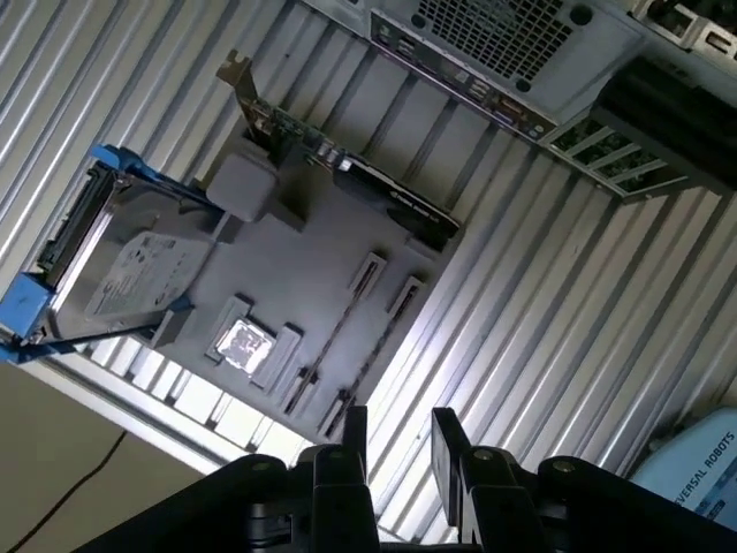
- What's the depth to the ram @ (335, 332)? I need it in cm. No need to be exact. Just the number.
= 37
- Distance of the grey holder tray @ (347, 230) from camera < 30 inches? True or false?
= True.
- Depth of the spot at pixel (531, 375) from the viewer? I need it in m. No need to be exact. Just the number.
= 0.38
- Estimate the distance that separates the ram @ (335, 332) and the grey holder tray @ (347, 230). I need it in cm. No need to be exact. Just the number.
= 8
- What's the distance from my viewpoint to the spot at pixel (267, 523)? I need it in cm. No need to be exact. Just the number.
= 10
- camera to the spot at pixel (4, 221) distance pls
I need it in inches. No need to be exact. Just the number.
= 15
